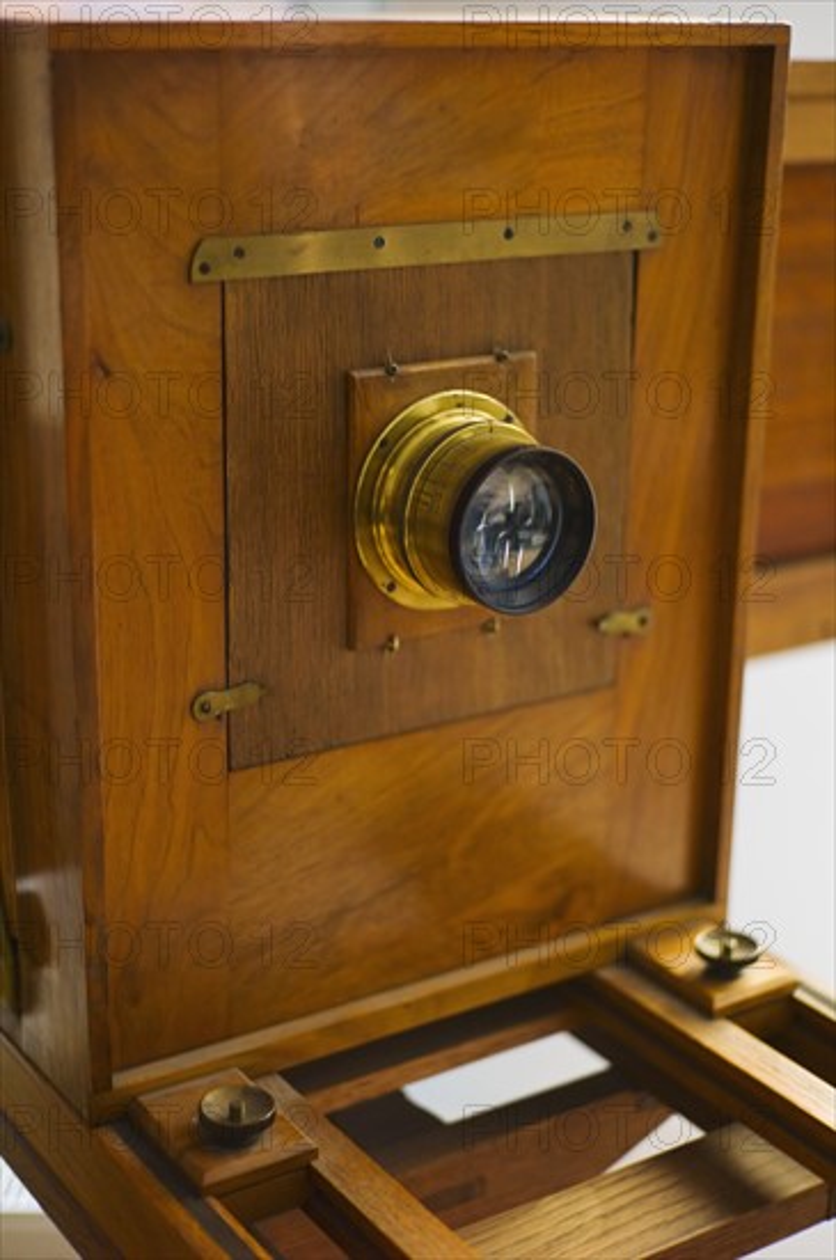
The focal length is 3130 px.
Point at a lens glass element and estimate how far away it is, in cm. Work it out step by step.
Location: (523, 530)
Endpoints: (491, 608), (555, 452)
Apparent span = sqrt((555 - 491)**2 + (608 - 452)**2) = 169 px
True span ~ 7.1 cm
Depth = focal length * true span / apparent span = 3130 * 7.1 / 169 = 131.5 cm
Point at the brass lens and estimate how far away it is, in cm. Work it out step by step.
Location: (470, 509)
Endpoints: (363, 468), (587, 553)
Apparent span = sqrt((587 - 363)**2 + (553 - 468)**2) = 240 px
True span ~ 10.1 cm
Depth = focal length * true span / apparent span = 3130 * 10.1 / 240 = 131.7 cm
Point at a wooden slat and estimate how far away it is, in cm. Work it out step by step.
Location: (401, 33)
Endpoints: (51, 33), (786, 33)
Apparent span = 786 - 51 = 735 px
True span ~ 29.6 cm
Depth = focal length * true span / apparent span = 3130 * 29.6 / 735 = 126.1 cm
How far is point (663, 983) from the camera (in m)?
1.47
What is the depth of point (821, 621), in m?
1.71
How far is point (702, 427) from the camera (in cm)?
144.6
